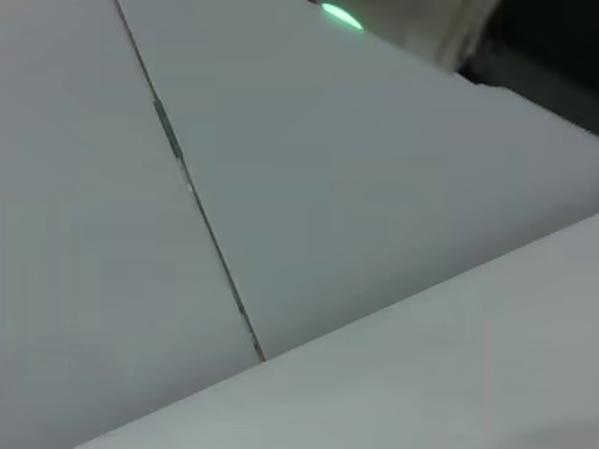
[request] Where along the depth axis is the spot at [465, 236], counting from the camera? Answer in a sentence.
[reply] The camera is separated from the spot at [465, 236] by 854 mm.
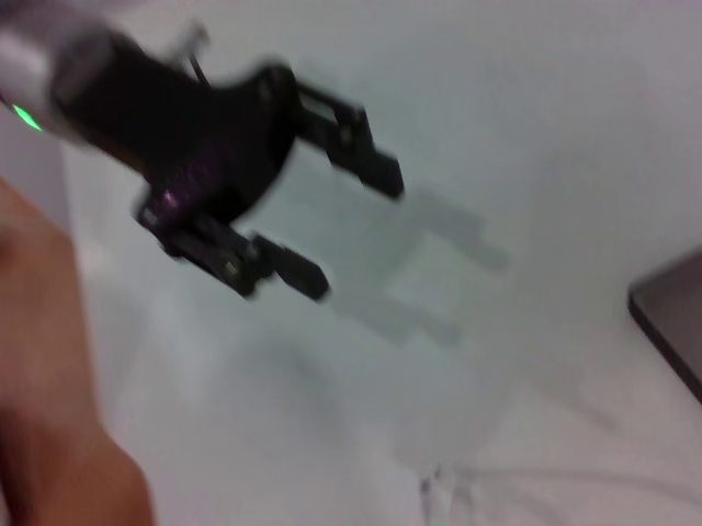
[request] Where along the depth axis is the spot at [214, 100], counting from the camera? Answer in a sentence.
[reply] The camera is separated from the spot at [214, 100] by 268 mm.
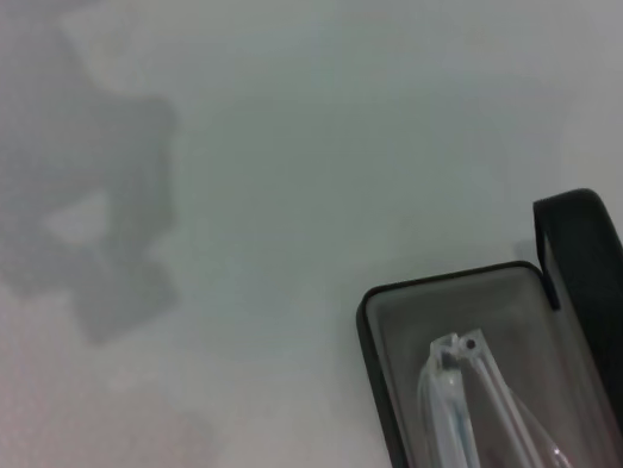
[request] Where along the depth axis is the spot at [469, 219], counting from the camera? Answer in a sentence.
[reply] The camera is separated from the spot at [469, 219] by 274 mm.
